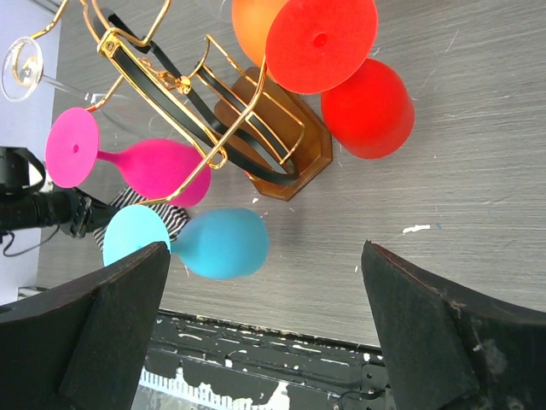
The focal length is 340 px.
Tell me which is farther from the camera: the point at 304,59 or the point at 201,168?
the point at 201,168

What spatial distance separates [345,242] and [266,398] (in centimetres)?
25.6

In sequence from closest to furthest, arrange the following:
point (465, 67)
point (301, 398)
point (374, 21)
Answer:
point (374, 21), point (465, 67), point (301, 398)

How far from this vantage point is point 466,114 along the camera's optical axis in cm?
40.2

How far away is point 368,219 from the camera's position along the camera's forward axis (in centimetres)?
44.4

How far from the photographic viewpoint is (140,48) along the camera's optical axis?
32.0cm

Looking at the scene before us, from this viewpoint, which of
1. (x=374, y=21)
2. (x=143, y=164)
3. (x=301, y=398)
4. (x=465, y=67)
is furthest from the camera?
(x=301, y=398)

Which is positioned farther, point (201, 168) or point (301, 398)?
point (301, 398)

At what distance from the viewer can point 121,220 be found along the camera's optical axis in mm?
279

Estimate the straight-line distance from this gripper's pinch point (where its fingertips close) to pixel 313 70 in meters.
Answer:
0.127

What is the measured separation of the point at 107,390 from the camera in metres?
0.094

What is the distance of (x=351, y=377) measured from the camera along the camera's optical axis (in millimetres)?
434

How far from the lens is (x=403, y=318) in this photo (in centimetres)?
10.4

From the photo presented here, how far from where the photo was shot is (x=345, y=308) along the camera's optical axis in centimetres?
44.7

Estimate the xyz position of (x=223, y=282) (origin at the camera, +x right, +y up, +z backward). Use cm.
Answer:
(-7.2, -11.8, -54.0)

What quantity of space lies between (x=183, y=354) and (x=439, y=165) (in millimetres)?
488

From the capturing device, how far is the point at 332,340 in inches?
17.98

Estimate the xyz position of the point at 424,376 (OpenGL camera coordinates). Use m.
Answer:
(0.042, -0.045, -0.090)

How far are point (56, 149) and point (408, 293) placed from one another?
34.0 cm

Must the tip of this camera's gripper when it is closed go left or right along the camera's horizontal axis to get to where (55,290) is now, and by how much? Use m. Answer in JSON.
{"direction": "left", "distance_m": 0.056}

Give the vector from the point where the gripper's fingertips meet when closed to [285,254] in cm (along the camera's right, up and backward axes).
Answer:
(2.7, -5.0, -34.6)

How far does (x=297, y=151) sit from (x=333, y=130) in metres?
0.168

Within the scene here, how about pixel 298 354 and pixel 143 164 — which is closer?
pixel 143 164

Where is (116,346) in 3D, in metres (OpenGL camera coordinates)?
(-0.045, -0.041, -0.099)

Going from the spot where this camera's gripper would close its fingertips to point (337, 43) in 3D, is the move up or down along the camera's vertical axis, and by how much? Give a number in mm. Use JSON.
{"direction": "up", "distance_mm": 122}

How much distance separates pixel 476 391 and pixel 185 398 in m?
0.583

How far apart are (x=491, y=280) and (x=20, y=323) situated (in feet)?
1.433
